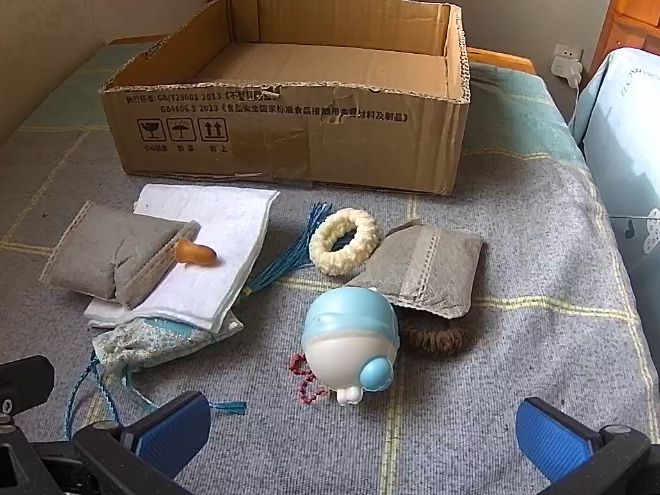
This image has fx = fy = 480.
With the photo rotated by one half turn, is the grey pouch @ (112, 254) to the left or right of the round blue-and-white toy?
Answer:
right
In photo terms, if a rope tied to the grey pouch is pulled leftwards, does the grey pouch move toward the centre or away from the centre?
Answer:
away from the centre
